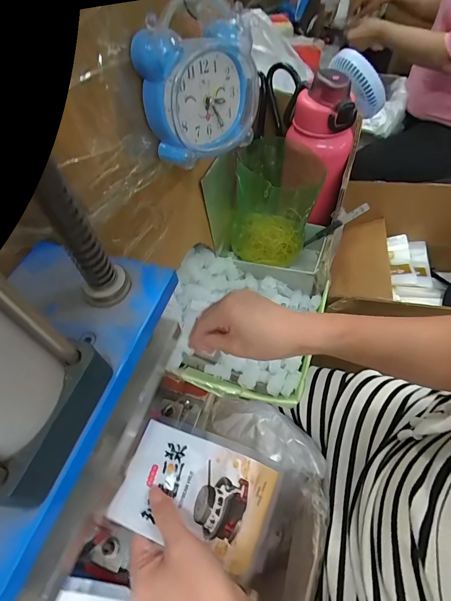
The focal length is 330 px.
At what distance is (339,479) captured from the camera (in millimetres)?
464

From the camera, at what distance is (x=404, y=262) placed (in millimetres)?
1052

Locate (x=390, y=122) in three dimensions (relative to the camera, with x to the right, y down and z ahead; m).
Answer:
(0.521, -0.561, 1.027)

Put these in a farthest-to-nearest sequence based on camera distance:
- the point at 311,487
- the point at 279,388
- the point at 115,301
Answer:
1. the point at 311,487
2. the point at 279,388
3. the point at 115,301

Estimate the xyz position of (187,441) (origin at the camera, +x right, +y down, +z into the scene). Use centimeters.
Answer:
(-3.8, 14.3, 33.1)

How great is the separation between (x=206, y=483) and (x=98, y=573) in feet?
0.456

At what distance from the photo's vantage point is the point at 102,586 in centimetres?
29.8

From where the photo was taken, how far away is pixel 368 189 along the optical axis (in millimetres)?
1011

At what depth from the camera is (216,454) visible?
32.3 cm

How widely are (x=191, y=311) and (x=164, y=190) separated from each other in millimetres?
160

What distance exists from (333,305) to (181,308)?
0.420 metres

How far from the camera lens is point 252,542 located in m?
0.304

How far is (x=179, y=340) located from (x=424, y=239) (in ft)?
3.289

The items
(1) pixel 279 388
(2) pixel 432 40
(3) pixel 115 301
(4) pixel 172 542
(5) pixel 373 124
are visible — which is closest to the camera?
(3) pixel 115 301

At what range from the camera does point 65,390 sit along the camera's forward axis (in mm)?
157

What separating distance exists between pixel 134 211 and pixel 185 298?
0.525 feet

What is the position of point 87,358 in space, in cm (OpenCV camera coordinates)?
(-7.1, 3.0, 16.7)

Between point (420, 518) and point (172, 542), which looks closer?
point (172, 542)

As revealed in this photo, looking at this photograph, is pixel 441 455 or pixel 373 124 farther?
pixel 373 124

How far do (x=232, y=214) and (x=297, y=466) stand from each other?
366 mm

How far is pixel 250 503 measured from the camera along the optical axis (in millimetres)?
316

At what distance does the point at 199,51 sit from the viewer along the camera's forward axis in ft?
0.791
